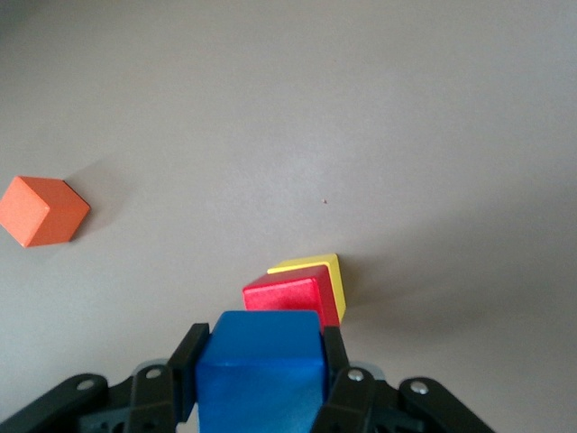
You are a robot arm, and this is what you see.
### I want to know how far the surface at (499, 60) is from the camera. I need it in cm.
26.7 cm

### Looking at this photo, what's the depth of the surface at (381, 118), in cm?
29.0 cm

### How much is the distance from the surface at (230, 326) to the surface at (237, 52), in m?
0.259 m

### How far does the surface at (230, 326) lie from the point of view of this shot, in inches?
6.1 in

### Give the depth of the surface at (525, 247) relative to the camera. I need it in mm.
268 mm

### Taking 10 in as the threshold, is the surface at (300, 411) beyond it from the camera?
nope

